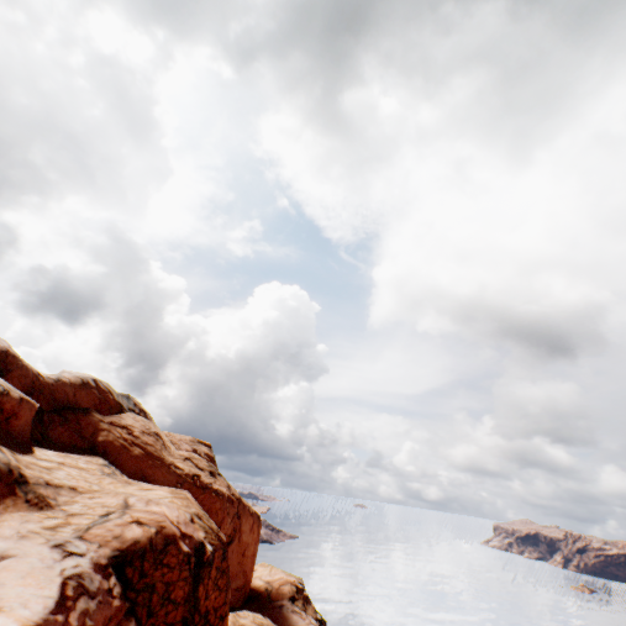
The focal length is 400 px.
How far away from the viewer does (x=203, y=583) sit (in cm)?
1780

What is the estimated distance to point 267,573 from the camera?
4243 cm

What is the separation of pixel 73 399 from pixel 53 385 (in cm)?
186

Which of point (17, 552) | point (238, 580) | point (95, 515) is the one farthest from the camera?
point (238, 580)

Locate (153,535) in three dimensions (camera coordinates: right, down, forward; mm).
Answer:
(-6598, 9313, 16508)

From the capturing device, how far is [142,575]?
593 inches

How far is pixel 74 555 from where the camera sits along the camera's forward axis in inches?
559

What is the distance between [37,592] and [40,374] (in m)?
18.1

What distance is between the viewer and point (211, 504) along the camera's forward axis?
31.1 meters

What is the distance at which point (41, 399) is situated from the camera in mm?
25891

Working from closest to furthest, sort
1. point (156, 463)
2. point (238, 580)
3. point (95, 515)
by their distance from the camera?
1. point (95, 515)
2. point (156, 463)
3. point (238, 580)

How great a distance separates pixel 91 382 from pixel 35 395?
543 cm

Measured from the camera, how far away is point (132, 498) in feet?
63.0

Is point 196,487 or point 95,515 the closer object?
point 95,515

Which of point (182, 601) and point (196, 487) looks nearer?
point (182, 601)

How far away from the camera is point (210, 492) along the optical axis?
104 feet

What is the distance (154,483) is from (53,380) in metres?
10.1

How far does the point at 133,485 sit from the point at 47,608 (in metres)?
11.1

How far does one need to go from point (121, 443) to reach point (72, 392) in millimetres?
5126

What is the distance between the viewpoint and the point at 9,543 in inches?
542

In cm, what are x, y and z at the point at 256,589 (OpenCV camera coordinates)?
(-565, 2803, 3973)

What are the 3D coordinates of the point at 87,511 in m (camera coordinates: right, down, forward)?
(-9.71, 8.64, 17.17)

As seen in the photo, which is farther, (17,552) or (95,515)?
(95,515)
